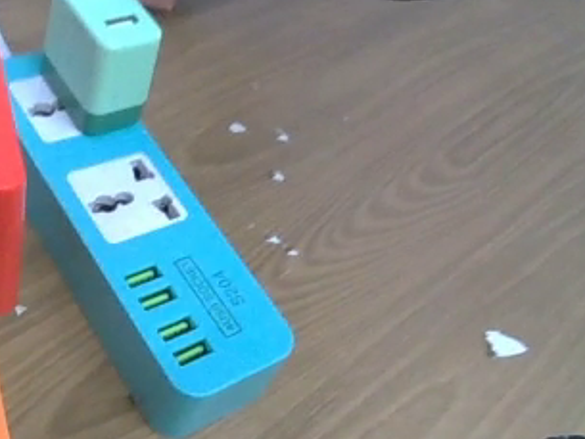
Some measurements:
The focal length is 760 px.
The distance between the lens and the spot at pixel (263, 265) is 30.7 cm.
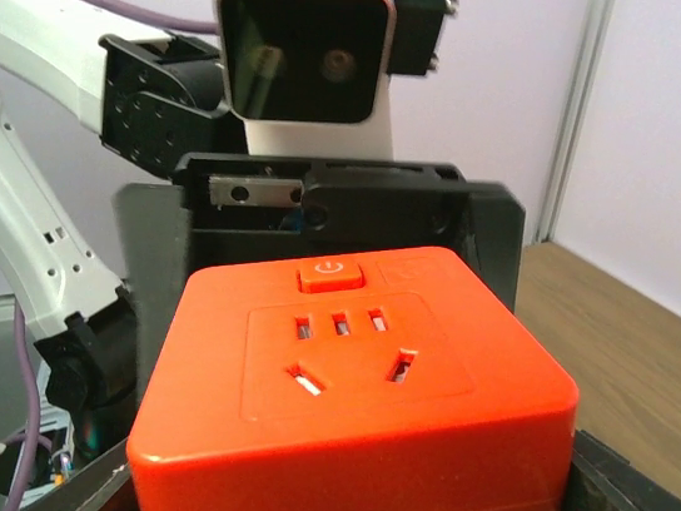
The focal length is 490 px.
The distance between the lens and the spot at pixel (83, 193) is 65.6 cm.
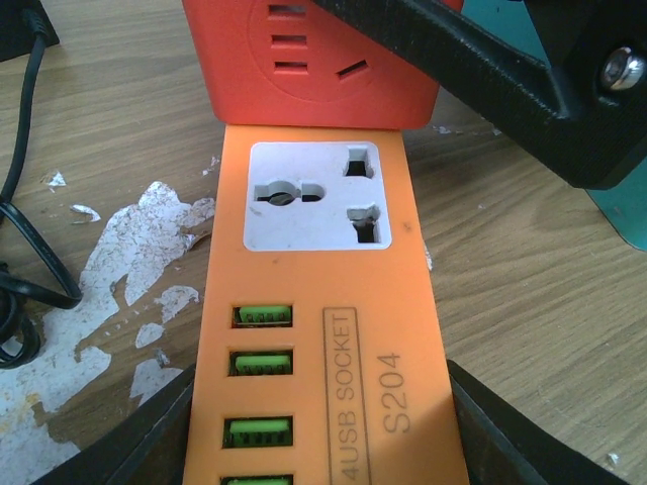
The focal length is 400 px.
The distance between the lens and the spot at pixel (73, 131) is 14.1 cm.
